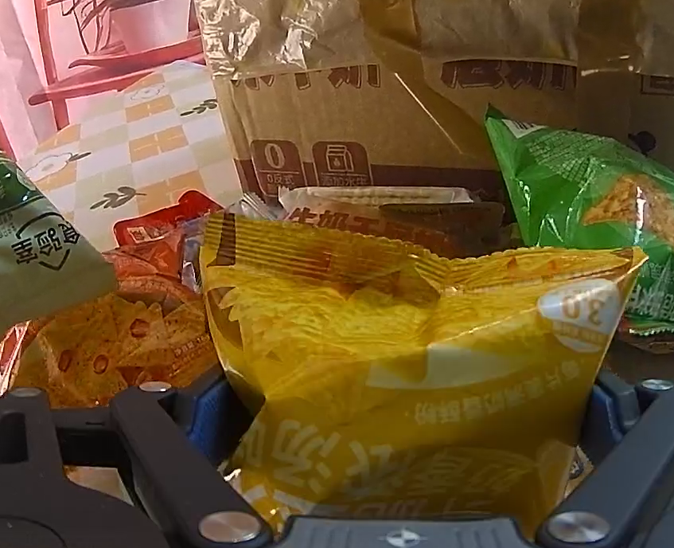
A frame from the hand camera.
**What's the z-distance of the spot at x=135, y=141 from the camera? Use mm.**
Its depth is about 540 millimetres.

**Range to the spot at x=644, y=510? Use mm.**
It's 60 millimetres away.

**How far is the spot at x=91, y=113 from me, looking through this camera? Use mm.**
Estimated at 644 millimetres.

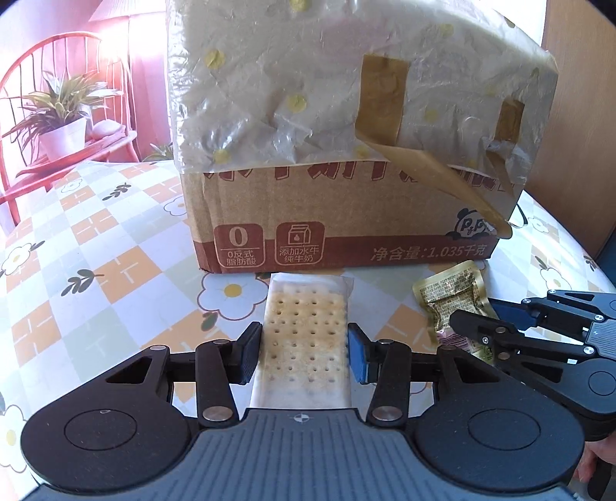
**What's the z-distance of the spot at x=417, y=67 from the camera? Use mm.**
Its depth is about 131 millimetres.

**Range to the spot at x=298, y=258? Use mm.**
It's 226 millimetres away.

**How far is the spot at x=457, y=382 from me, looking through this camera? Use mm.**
Estimated at 68 millimetres.

